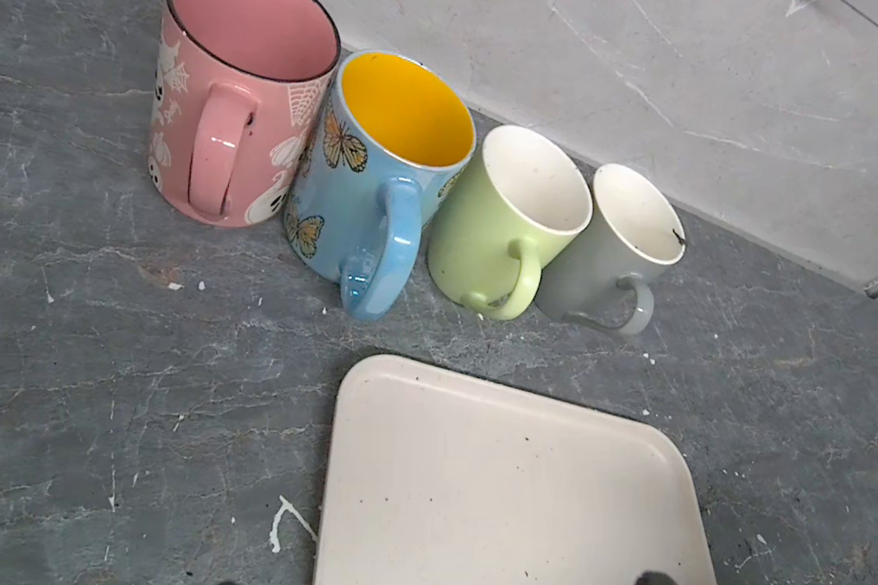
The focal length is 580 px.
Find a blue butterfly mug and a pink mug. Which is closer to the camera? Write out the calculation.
Blue butterfly mug: at (406, 165), depth ≈ 29.3 cm
Pink mug: at (250, 39), depth ≈ 33.4 cm
Comparison: 29.3 < 33.4
Closer to the camera: blue butterfly mug
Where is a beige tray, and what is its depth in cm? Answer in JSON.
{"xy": [504, 502], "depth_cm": 35.2}
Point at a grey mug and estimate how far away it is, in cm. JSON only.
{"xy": [630, 243], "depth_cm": 37.8}
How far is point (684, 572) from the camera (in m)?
0.388
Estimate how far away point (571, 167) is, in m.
0.392
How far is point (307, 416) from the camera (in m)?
0.325
